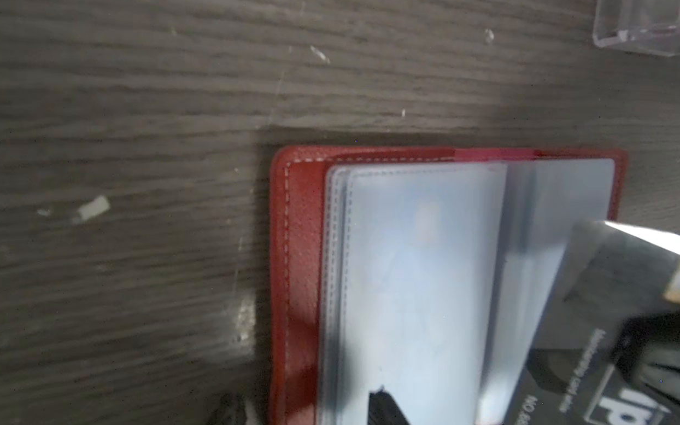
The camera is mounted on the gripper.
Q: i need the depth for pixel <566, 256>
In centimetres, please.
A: 11.0 centimeters
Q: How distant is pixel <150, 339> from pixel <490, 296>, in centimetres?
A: 10.4 centimeters
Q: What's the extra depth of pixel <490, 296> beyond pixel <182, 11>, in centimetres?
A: 5.5 centimeters
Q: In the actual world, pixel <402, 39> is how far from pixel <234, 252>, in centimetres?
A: 7.0 centimeters
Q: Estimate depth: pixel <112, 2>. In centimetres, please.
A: 6.6 centimeters
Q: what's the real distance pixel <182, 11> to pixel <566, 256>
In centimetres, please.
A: 11.4 centimeters
